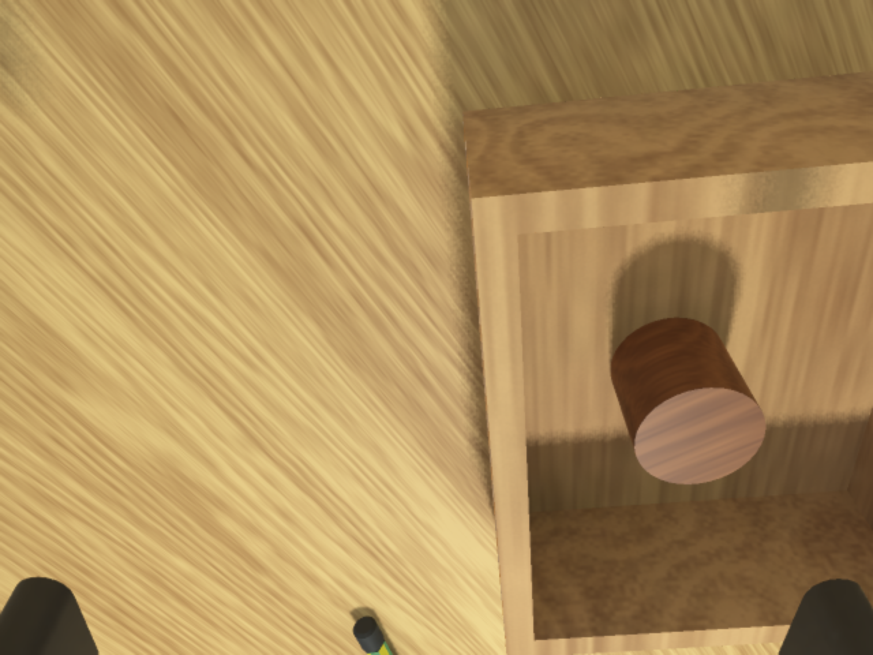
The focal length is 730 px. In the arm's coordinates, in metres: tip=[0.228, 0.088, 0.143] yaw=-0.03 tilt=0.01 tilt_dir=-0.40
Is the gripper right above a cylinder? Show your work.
Cylinder: at (685, 401)
Spot straight below the gripper: (436, 331)
Error right in the picture: about 0.051 m
Error up in the picture: about 0.003 m
Picture right, in the arm's axes = (cos(yaw), sin(yaw)) = (cos(-0.03), sin(-0.03)) = (1.000, -0.030)
Picture up, in the arm's axes = (-sin(yaw), cos(yaw)) = (0.030, 1.000)
Move = error right * picture right + error up * picture up = 0.051 * (1.000, -0.030) + 0.003 * (0.030, 1.000) = (0.051, 0.001) m
Target = tip + move = (0.228, 0.088) + (0.051, 0.001) = (0.279, 0.089) m
Length of the move = sqrt(0.051^2 + 0.001^2) = 0.051 m
Lined up (within 0.02 m)? 0.051 >= 0.02, so no
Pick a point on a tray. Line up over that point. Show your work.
Tray: at (716, 273)
Spot straight below the gripper: (436, 331)
Error right in the picture: about 0.062 m
Error up in the picture: about 0.018 m
Picture right, in the arm's axes = (cos(yaw), sin(yaw)) = (cos(-0.03), sin(-0.03)) = (1.000, -0.030)
Picture up, in the arm's axes = (-sin(yaw), cos(yaw)) = (0.030, 1.000)
Move = error right * picture right + error up * picture up = 0.062 * (1.000, -0.030) + 0.018 * (0.030, 1.000) = (0.063, 0.016) m
Target = tip + move = (0.228, 0.088) + (0.063, 0.016) = (0.291, 0.104) m
Length of the move = sqrt(0.063^2 + 0.016^2) = 0.065 m
Lined up before moving (within 0.02 m)? 0.065 >= 0.02, so no
